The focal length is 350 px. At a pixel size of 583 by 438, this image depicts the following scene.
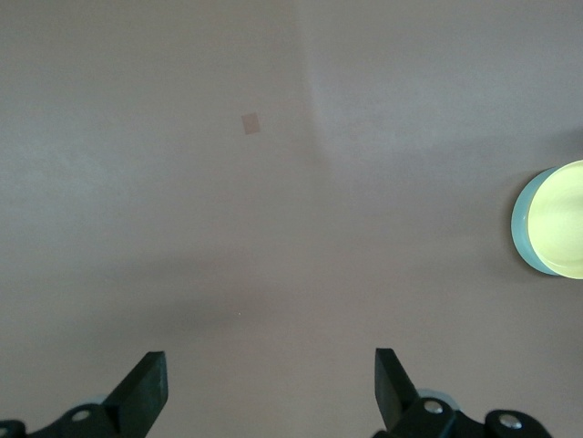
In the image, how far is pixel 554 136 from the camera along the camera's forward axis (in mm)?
559

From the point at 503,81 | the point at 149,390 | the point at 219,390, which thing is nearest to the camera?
the point at 149,390

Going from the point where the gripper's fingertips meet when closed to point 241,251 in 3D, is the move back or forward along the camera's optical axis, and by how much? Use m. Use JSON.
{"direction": "forward", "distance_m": 0.407}

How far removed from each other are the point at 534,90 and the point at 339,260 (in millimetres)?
406

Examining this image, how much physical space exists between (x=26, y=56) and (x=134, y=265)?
13.95 inches

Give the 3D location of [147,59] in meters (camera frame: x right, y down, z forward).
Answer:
(-0.224, -0.248, 0.533)

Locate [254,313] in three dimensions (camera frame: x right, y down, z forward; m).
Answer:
(-0.066, 0.150, 0.584)

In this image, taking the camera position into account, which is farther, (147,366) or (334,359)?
(334,359)

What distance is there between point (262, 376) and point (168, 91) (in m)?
0.486

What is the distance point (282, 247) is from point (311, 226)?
0.058 metres

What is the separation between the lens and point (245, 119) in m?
0.547

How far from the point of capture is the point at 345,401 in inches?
23.87

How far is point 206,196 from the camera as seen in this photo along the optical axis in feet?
1.837

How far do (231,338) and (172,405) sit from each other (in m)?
0.159

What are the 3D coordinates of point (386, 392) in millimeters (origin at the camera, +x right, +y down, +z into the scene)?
(34, 63, 130)

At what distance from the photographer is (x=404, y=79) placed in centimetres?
54.4

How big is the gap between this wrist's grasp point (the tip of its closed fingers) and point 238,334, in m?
0.449

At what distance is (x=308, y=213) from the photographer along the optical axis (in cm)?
56.6

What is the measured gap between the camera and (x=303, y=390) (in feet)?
1.977

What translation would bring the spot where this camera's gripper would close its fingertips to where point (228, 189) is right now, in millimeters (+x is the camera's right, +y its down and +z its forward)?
(-94, -115, 395)

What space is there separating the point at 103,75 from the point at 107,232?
0.794 feet

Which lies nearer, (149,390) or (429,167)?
(149,390)

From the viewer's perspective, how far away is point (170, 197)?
1.834 feet

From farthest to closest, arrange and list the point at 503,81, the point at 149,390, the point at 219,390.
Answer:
1. the point at 219,390
2. the point at 503,81
3. the point at 149,390

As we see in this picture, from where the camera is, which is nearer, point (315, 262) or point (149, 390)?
point (149, 390)

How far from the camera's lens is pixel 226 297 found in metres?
0.580

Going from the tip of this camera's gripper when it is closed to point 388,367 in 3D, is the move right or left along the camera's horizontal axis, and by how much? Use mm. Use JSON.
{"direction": "right", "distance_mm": 45}
